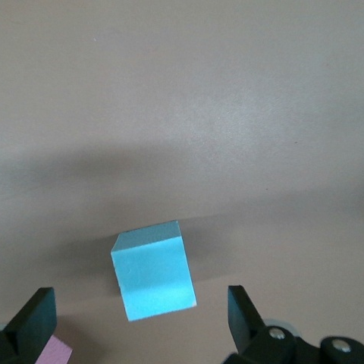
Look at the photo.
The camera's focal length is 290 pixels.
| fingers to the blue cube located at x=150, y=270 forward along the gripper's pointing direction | 2.8 in |
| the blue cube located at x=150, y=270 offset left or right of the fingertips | right by 0.1 in |
